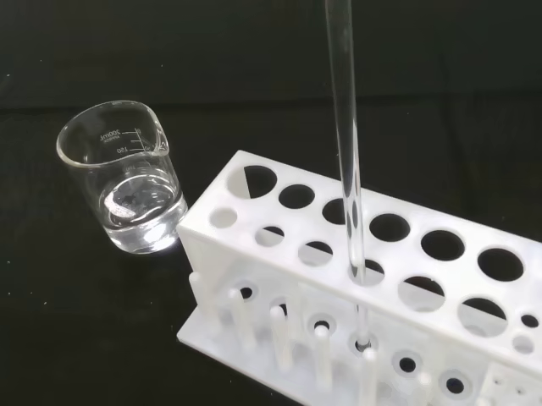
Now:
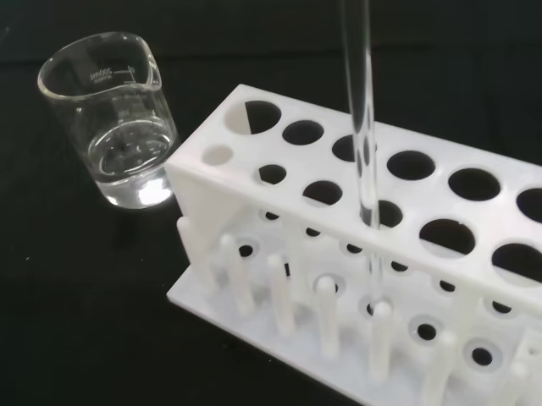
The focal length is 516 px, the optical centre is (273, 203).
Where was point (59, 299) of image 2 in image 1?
[78, 341]
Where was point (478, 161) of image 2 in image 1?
[446, 224]
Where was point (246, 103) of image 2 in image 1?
[245, 167]
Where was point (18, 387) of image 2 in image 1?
out of view
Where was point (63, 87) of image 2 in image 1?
[76, 151]
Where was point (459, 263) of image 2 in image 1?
[432, 316]
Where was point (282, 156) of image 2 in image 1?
[279, 219]
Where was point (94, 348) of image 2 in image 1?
[113, 388]
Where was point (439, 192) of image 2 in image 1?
[414, 252]
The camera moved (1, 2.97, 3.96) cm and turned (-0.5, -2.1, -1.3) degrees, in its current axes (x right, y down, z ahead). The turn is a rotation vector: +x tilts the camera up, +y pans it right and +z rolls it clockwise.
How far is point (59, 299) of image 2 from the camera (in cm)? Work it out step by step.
Same point in image 1: (78, 341)
Lens distortion: small
Without the rotation = (78, 341) rotated by (0.5, 2.1, 1.3) degrees = (97, 330)
Parallax in x = 97 - 59 = 38 px
Pixels from centre = 97 - 273 = -176 px
Depth = (focal length * move right - pixels from centre * move ahead) / parallax = (516 * 1 - (-176) * 3.96) / 38 = (516 - (-696.96)) / 38 = 1212.96 / 38 = 31.9 cm
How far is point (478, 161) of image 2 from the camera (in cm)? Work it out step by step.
Same point in image 1: (446, 224)
Lens distortion: small
Without the rotation = (446, 224) rotated by (0.5, 2.1, 1.3) degrees = (467, 224)
Parallax in y = 224 - 161 = 63 px
Pixels from centre = 224 - 203 = 21 px
Depth = (focal length * move down - pixels from centre * move ahead) / parallax = (516 * 2.97 - 21 * 3.96) / 63 = (1532.52 - 83.16) / 63 = 1449.36 / 63 = 23.0 cm
